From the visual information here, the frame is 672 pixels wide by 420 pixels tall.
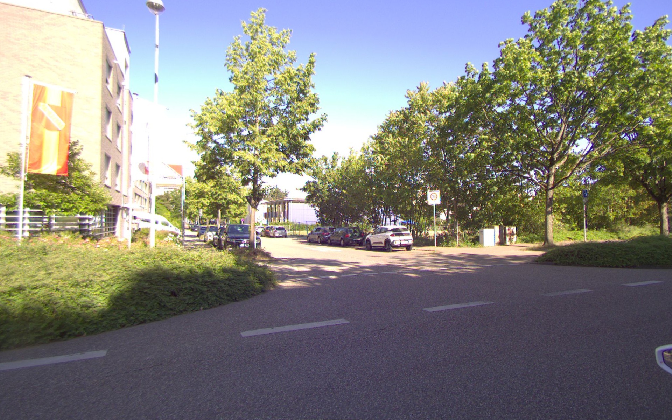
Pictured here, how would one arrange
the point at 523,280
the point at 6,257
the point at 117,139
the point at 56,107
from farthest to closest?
1. the point at 117,139
2. the point at 56,107
3. the point at 523,280
4. the point at 6,257

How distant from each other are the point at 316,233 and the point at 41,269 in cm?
2562

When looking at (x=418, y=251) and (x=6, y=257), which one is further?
(x=418, y=251)

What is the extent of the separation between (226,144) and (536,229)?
1898 centimetres

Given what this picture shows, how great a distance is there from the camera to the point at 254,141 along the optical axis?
14.2m

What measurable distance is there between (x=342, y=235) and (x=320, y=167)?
15.2 m

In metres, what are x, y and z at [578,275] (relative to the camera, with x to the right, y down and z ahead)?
(6.65, 1.67, 9.55)

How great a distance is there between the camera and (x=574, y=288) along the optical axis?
25.0ft

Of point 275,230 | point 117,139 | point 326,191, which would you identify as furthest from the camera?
point 275,230

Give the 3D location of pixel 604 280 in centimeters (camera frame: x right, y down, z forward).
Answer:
(666, 163, 863)

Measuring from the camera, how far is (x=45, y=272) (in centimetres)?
513

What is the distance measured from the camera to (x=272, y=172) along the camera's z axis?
45.5 feet

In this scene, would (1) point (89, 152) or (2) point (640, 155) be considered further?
(2) point (640, 155)

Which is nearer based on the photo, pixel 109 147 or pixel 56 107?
pixel 56 107

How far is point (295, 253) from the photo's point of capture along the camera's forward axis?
57.8 feet

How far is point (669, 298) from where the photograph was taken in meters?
6.67

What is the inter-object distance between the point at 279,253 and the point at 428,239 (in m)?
10.7

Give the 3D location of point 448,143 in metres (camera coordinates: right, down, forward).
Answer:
(5.82, -3.52, 18.27)

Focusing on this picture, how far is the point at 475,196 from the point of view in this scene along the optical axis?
66.8 ft

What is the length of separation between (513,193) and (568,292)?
50.3 ft

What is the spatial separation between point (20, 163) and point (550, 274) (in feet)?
56.3

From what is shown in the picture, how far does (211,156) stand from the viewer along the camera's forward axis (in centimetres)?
1486

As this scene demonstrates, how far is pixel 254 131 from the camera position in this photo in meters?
14.1
